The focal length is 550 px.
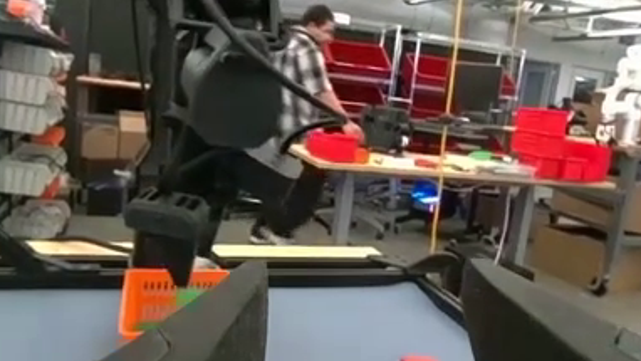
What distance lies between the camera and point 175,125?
1.364 feet

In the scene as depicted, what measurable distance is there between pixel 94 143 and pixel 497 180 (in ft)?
7.88

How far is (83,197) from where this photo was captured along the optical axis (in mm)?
3329

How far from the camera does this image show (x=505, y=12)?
4.95 metres

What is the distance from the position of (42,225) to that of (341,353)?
2.57 meters

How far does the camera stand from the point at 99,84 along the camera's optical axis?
11.532 ft

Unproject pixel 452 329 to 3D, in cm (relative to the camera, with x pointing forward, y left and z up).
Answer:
(64.3, -15.6, -17.7)

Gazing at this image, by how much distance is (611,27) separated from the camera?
4928 mm

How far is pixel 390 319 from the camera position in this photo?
0.66 metres

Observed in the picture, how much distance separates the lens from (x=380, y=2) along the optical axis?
4.88 metres

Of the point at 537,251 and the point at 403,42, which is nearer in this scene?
the point at 537,251

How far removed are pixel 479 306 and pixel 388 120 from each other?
2907 mm

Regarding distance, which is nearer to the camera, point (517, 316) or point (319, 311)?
point (517, 316)

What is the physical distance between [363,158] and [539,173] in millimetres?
881

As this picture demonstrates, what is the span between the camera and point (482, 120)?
11.691 ft

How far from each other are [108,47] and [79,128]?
0.68m

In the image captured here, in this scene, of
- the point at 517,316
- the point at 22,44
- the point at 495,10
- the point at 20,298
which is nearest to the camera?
the point at 517,316

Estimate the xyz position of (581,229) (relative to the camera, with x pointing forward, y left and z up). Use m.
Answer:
(3.351, -1.609, -0.301)

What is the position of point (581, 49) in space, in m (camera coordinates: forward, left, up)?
(4.994, -2.393, 1.201)

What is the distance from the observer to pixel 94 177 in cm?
338.8

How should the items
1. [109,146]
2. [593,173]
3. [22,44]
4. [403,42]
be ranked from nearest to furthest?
[22,44]
[593,173]
[109,146]
[403,42]

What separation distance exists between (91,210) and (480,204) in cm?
250.6

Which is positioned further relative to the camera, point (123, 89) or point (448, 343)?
point (123, 89)
